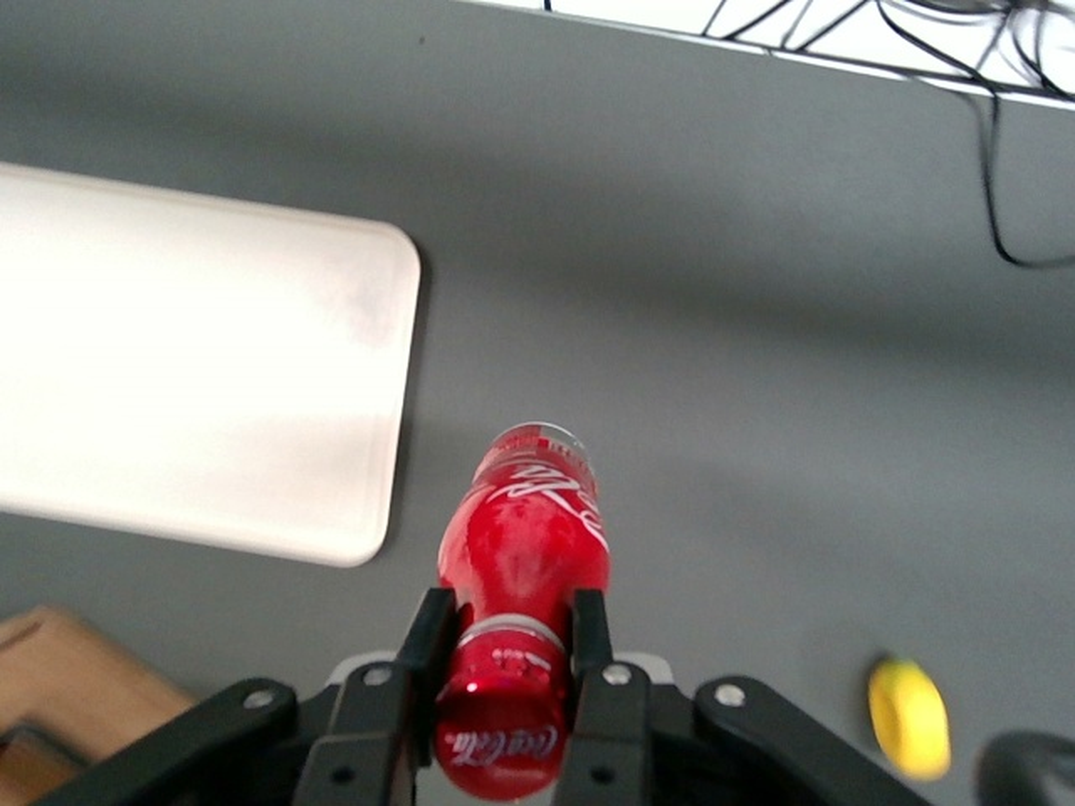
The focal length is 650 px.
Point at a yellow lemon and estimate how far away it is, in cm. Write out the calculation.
Pixel: (909, 719)
Edges: (872, 725), (947, 712)
Size in pixels = √((947 − 872)² + (725 − 712)²) = 76 px
Actual size ≈ 5.8 cm
Distance = focal length × actual size / size in pixels = 650 × 5.8 / 76 = 49.6 cm
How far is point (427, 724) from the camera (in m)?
0.126
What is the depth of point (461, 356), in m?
0.507
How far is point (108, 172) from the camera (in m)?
0.495
